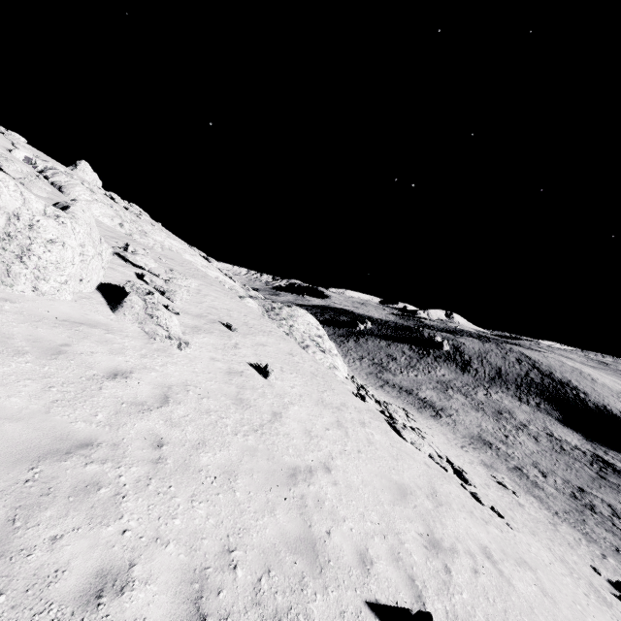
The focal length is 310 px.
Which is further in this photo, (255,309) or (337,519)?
(255,309)

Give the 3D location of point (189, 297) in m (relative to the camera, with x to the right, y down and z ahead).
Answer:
(-5.66, -0.61, 14.55)

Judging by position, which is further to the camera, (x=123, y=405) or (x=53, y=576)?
(x=123, y=405)

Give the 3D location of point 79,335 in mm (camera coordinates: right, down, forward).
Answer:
(-5299, 567, 7109)

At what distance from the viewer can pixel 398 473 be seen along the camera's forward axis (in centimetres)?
1005

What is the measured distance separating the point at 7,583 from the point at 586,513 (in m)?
38.7

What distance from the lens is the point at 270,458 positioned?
692 centimetres

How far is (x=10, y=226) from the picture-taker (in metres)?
6.82

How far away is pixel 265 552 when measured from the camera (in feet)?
15.3

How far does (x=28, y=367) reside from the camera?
17.9ft

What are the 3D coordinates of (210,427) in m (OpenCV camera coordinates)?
(-2.18, 2.54, 6.75)

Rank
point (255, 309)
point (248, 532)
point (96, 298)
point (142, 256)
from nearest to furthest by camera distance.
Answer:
point (248, 532)
point (96, 298)
point (142, 256)
point (255, 309)

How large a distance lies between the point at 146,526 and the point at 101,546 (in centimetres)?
56

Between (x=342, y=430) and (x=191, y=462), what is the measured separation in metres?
6.29

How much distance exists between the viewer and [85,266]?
905cm

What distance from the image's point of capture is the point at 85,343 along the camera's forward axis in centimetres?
697

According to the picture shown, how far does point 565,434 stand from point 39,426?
224ft

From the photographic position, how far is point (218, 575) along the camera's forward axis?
4.04m

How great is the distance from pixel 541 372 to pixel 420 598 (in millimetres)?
87854

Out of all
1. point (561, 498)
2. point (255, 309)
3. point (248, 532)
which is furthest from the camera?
point (561, 498)

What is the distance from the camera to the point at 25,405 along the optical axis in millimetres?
4781

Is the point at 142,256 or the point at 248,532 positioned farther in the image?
the point at 142,256

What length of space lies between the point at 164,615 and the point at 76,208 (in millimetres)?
10355
